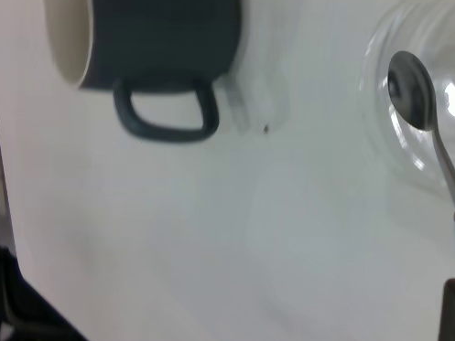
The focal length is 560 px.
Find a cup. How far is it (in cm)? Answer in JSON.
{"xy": [143, 17], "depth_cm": 28.2}
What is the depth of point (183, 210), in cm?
42.1
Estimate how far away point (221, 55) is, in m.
0.321
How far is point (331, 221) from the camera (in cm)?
29.3
